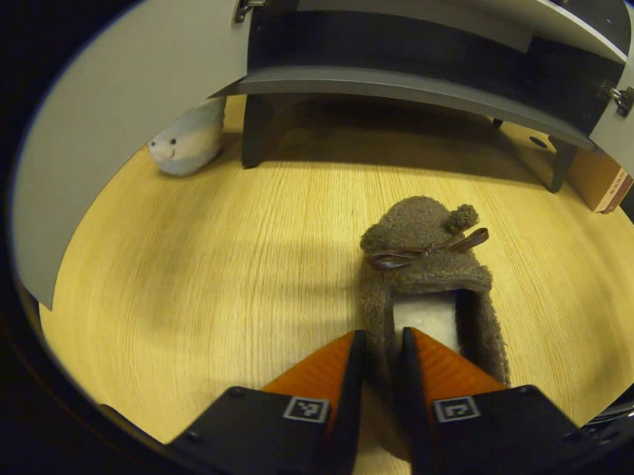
I want the one farther from the camera, pixel (284, 158) or the pale wood floor at (211, 253).
Pixel (284, 158)
I need to know if the fuzzy brown slipper at (429, 276) is closer than 30 cm to the camera.
Yes
Now determine: pixel (456, 181) or pixel (301, 290), which is farther from the camera?
Pixel (456, 181)
Distance from the pale wood floor at (211, 253) to the fuzzy brown slipper at (429, 276)?
~20.5 cm
I want to know how far pixel (349, 46) is from the camera.
~31.1 cm
What's the camera depth reading for pixel (424, 42)?
~28.2 cm
Quick sanity check: pixel (206, 200) more than 53 cm out from the camera?
No
What's the distance to pixel (542, 241) from the camera position?
~22.0 cm
